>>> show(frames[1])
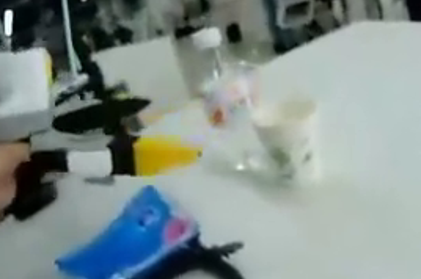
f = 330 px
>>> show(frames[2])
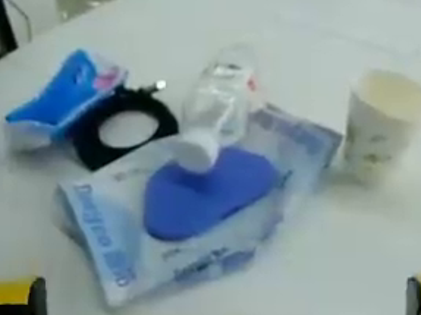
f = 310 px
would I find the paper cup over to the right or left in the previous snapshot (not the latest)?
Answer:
Right.
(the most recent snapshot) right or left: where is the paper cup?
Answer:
Right.
